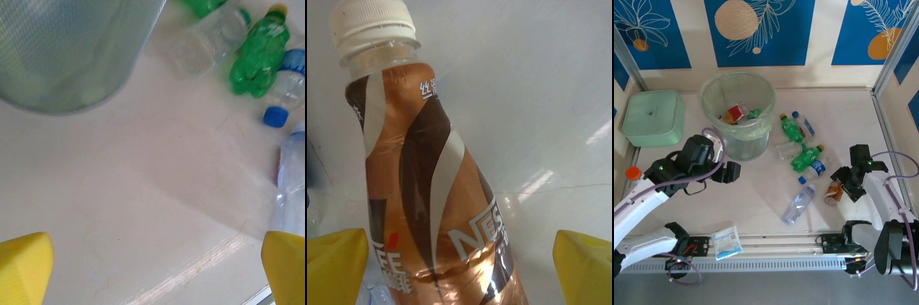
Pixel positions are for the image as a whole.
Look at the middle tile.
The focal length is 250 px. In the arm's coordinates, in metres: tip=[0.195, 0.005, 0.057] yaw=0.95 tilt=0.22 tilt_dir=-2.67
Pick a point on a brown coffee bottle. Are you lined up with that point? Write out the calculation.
Brown coffee bottle: at (428, 190)
Spot straight below the gripper: (461, 241)
Offset right in the image ≈ -0.008 m
Offset up in the image ≈ 0.028 m
Image right, in the arm's axes = (cos(yaw), sin(yaw)) = (cos(0.95), sin(0.95)) = (0.582, 0.813)
Image up, in the arm's axes = (-sin(yaw), cos(yaw)) = (-0.813, 0.582)
Move = offset right · image right + offset up · image up = -0.008 · (0.582, 0.813) + 0.028 · (-0.813, 0.582) = (-0.027, 0.010) m
Goal = tip + move = (0.195, 0.005) + (-0.027, 0.010) = (0.168, 0.015) m
Length of the move = √((-0.027)² + 0.010²) = 0.029 m
Lined up (within 0.02 m)? 0.029 ≥ 0.02, so no
